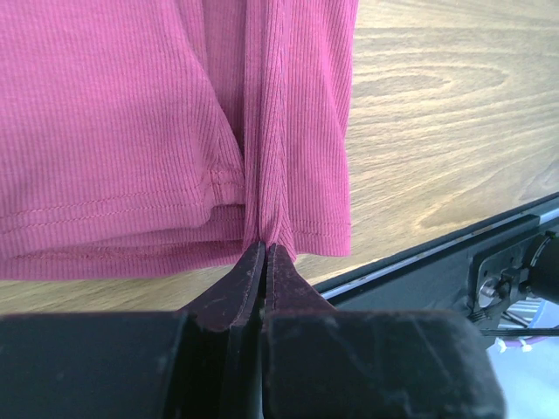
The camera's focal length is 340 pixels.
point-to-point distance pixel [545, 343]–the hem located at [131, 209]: 0.513 metres
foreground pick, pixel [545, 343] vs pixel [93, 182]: pixel [93, 182]
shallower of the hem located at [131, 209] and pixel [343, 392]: pixel [343, 392]
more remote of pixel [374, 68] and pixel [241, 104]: pixel [374, 68]
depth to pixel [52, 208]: 0.126 metres
